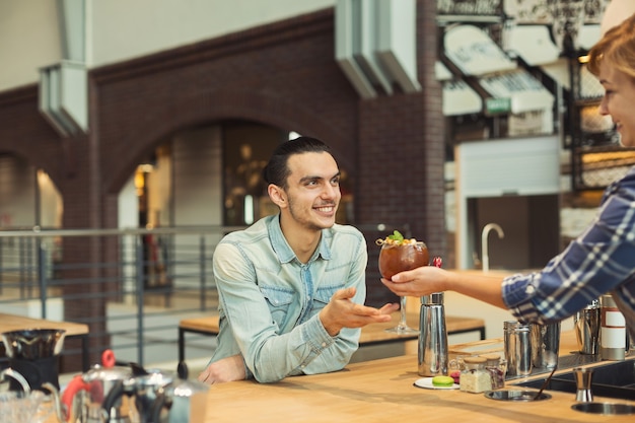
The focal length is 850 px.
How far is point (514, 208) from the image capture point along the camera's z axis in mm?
6676

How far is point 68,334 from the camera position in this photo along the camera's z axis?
385 centimetres

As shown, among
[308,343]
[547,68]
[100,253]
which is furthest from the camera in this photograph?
[100,253]

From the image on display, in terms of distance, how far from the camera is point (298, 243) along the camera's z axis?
255cm

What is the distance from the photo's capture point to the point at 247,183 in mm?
10195

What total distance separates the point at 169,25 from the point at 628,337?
7.70 meters

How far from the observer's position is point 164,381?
1.44 metres

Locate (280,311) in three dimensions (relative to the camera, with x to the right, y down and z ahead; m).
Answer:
(-0.11, 0.30, 2.53)

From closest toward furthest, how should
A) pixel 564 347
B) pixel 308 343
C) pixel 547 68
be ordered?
pixel 308 343, pixel 564 347, pixel 547 68

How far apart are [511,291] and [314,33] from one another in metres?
6.40

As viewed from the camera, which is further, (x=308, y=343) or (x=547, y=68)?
(x=547, y=68)

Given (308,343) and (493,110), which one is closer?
(308,343)

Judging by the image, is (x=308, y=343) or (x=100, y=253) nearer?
(x=308, y=343)

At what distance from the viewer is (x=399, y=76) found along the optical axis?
275 inches

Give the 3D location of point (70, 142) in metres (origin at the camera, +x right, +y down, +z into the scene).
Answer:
(-3.11, -0.87, 10.77)

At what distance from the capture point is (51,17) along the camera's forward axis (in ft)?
37.1

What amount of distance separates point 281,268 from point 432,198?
4.60 metres

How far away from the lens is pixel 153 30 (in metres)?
9.69

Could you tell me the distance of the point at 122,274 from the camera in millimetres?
10414

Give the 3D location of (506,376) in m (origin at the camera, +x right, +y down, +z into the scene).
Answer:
(0.49, 0.42, 2.19)

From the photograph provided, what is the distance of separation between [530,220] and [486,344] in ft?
13.6

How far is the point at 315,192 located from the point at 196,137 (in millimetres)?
8653

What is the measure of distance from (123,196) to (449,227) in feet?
16.1
